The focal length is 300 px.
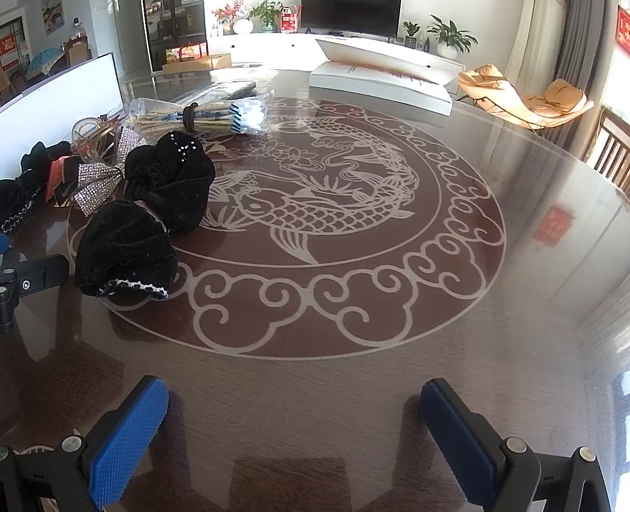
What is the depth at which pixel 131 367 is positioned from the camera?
0.352 ft

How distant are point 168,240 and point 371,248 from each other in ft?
0.347

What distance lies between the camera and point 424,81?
0.407 meters

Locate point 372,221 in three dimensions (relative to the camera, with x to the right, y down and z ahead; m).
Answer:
(0.035, -0.022, 0.182)

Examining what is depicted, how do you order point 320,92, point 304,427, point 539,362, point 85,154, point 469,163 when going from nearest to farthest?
point 304,427 → point 539,362 → point 85,154 → point 469,163 → point 320,92

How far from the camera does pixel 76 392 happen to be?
9.4 centimetres

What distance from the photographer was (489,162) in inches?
10.75

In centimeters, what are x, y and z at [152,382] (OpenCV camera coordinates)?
(-5.8, 4.4, 8.9)

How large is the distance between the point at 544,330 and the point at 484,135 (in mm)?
301

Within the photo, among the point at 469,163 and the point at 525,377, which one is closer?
the point at 525,377

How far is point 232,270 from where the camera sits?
149mm

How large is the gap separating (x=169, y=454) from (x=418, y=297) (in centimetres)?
13.4

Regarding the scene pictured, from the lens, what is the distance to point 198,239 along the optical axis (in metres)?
0.162

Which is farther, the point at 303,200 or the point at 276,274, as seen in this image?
the point at 303,200

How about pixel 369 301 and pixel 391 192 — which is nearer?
pixel 369 301

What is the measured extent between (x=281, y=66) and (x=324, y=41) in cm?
260.9

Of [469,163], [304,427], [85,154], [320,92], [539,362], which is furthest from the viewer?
[320,92]

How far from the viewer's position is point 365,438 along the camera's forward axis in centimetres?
9.7

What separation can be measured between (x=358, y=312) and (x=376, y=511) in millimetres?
88

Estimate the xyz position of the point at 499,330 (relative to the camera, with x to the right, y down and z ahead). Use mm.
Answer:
(99, 36, 134)

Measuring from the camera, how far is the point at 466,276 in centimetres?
15.7

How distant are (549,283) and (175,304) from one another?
0.234 metres

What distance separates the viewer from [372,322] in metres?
0.133
